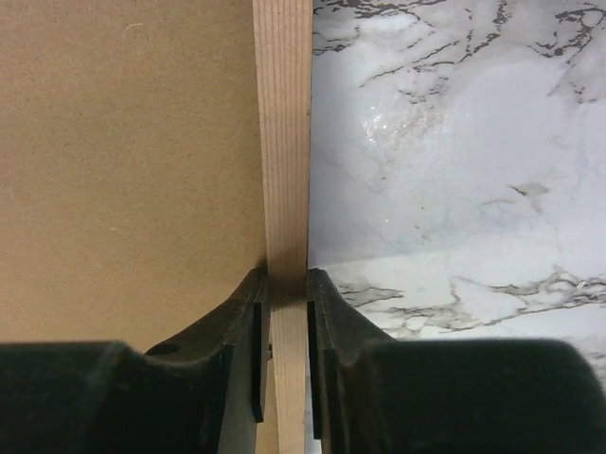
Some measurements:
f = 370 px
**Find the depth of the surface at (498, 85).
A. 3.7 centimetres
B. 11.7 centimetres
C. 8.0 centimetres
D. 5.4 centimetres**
B. 11.7 centimetres

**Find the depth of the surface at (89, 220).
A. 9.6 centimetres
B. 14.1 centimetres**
B. 14.1 centimetres

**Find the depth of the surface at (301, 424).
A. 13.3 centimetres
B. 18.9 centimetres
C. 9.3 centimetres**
B. 18.9 centimetres

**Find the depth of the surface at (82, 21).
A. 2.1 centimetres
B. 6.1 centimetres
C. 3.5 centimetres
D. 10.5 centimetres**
D. 10.5 centimetres

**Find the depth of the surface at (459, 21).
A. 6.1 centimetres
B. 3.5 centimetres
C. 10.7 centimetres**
C. 10.7 centimetres

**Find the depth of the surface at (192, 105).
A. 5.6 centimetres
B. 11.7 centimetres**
B. 11.7 centimetres

